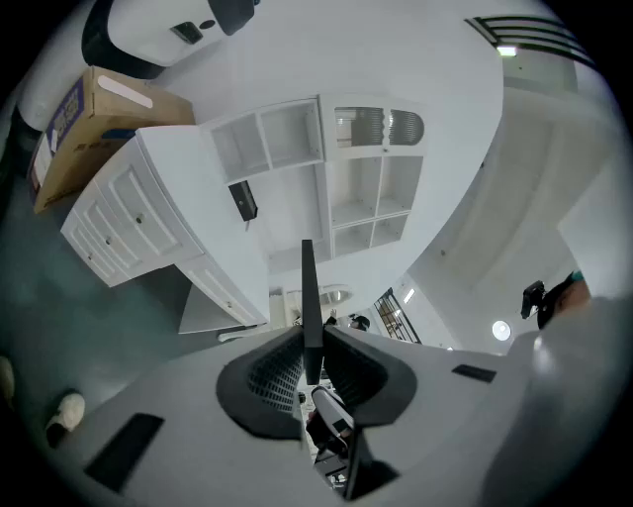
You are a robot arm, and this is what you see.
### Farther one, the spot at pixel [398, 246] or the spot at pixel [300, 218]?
That would be the spot at pixel [398, 246].

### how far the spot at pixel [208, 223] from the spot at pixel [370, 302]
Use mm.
roughly 2693mm

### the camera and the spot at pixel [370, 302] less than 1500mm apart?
No.

